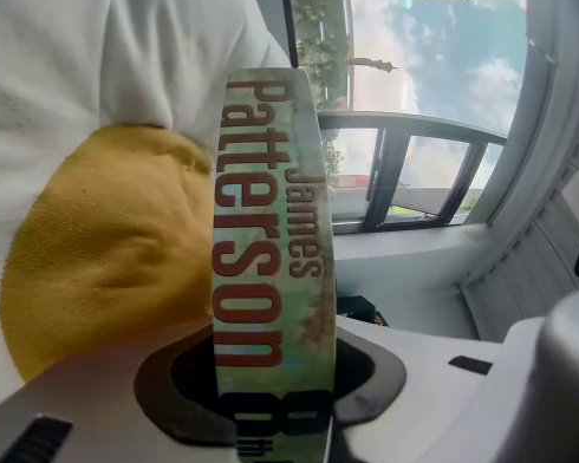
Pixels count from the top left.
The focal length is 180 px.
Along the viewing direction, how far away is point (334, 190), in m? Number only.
1.356

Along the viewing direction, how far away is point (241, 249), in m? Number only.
0.064

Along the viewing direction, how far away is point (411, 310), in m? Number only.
2.002

